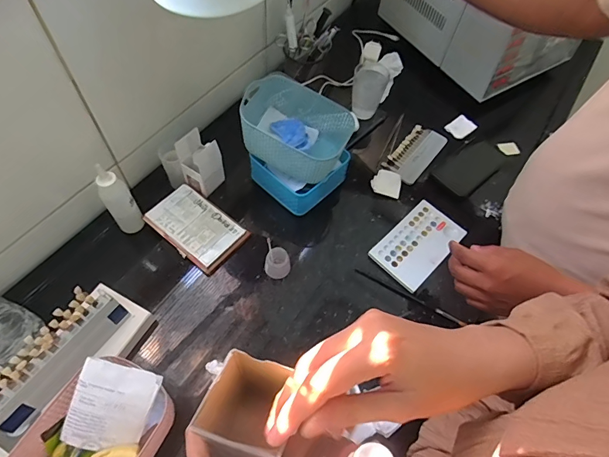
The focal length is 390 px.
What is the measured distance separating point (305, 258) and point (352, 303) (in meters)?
0.105

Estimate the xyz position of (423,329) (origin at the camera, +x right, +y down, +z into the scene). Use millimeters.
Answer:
(76, 65, 250)

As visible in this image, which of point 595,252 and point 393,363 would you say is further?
point 595,252

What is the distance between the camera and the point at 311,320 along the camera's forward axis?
0.578 metres

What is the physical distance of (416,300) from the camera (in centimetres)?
60.6

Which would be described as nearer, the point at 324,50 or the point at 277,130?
the point at 277,130

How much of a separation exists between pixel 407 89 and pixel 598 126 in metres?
0.655

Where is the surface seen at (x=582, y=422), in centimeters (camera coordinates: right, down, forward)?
(15.6, 10.9, 21.6)

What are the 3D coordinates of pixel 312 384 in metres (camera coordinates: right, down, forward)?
(0.005, 0.088, 0.219)

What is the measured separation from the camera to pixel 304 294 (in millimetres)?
601

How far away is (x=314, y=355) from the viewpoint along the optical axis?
238 mm

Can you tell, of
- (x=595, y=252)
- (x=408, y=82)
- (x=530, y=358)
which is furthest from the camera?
(x=408, y=82)

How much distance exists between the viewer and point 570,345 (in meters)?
0.279

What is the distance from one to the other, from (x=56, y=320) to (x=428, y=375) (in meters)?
0.426

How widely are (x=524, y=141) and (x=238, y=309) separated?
1006 mm

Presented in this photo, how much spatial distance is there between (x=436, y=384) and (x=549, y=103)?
107.3cm

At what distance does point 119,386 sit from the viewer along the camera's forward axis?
436 millimetres

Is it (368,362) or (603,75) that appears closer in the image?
(368,362)

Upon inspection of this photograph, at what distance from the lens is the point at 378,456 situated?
8.42 inches

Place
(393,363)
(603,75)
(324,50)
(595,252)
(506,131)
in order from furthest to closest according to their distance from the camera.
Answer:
(506,131), (324,50), (603,75), (595,252), (393,363)

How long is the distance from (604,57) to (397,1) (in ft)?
1.711

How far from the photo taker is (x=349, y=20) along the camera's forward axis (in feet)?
3.881

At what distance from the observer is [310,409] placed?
218 mm
